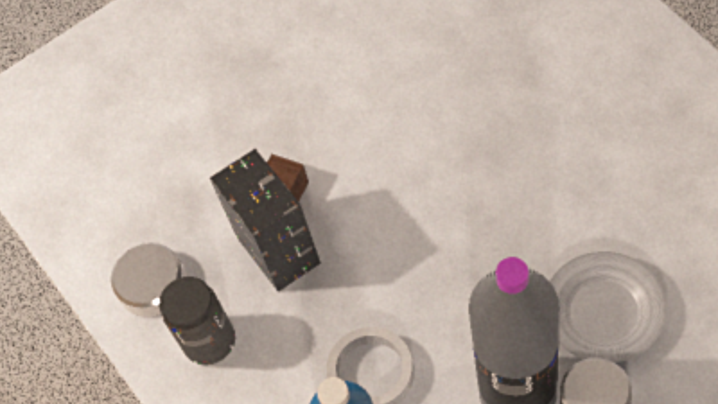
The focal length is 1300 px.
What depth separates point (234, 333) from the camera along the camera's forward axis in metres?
1.518

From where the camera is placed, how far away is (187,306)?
1426 millimetres

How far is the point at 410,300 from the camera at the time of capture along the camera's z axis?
4.998 ft

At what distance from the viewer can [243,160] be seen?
1.472 meters

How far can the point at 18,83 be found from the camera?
1.749m

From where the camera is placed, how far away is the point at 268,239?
4.753 feet

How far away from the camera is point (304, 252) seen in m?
1.518

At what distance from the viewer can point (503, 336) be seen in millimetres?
1223
